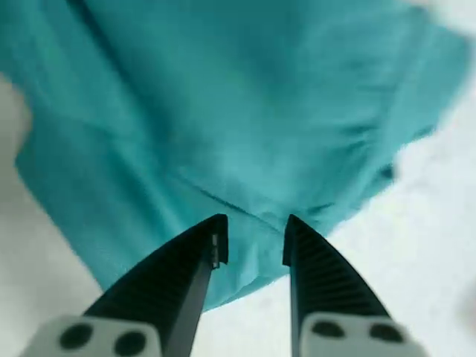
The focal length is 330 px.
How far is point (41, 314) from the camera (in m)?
0.19
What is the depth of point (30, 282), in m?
0.18
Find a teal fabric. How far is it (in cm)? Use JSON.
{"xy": [224, 111], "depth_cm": 15.3}
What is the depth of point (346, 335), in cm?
7.2
